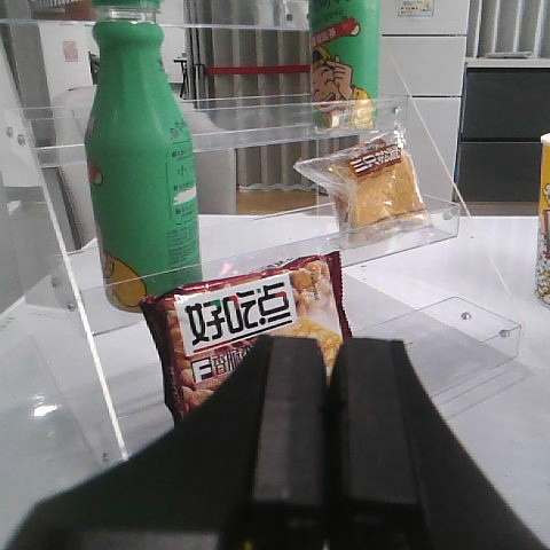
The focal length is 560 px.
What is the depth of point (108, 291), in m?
0.360
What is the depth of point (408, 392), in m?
0.094
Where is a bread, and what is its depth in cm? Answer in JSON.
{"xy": [378, 189], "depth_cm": 48.7}
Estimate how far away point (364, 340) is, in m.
0.110
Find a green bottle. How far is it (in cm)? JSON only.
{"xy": [141, 172], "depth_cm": 34.2}
